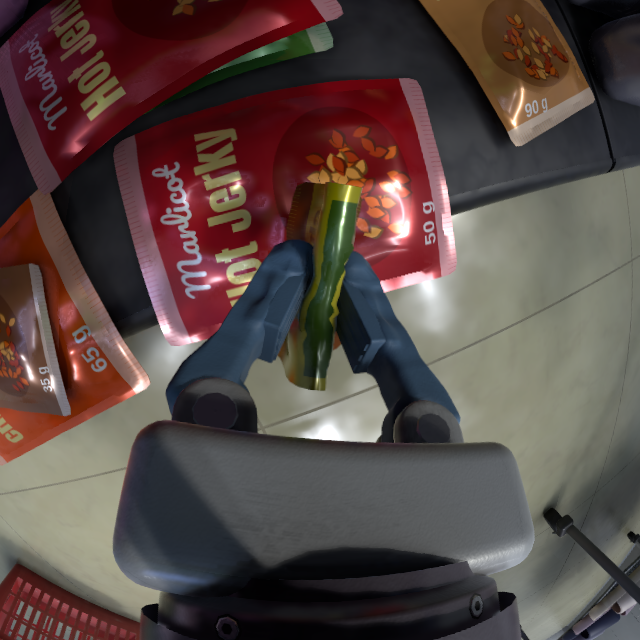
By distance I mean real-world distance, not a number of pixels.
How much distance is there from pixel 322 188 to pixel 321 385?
0.231ft

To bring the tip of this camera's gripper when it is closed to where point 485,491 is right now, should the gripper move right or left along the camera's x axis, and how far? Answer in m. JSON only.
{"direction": "right", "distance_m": 0.030}

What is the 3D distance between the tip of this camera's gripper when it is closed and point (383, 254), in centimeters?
7.5

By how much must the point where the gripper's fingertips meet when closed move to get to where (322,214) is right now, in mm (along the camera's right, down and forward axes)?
(2, -12, -28)

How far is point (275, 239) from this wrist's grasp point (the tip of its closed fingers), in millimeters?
60

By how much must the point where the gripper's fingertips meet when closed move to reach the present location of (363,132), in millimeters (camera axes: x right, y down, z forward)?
(25, -83, 40)

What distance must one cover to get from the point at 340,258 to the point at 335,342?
5.6cm

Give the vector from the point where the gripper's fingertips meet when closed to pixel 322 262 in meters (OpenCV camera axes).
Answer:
(0.002, 0.002, -0.025)

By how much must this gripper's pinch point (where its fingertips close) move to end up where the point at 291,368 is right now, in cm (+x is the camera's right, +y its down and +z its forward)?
(-0.9, 3.6, -0.5)

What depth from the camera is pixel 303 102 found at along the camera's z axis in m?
0.157

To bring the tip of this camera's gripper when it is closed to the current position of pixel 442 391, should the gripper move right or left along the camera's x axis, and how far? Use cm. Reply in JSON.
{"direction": "right", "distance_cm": 3.4}

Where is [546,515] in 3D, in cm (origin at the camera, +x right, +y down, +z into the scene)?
(47.2, 40.7, 49.5)

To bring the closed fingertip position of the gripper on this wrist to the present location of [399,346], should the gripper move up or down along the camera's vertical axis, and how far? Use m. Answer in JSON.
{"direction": "down", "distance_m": 0.027}

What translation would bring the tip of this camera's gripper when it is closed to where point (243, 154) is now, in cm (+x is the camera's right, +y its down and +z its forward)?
(-3.9, -6.8, 3.5)

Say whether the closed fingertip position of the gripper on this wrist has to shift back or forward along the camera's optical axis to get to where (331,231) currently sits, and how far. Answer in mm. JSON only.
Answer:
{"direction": "back", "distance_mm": 28}

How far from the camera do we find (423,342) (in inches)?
13.29

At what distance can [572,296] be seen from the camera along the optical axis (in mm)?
355

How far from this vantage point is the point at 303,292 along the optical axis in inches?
4.36

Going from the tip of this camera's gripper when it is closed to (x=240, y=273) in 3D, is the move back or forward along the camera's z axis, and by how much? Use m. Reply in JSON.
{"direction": "forward", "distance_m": 0.052}
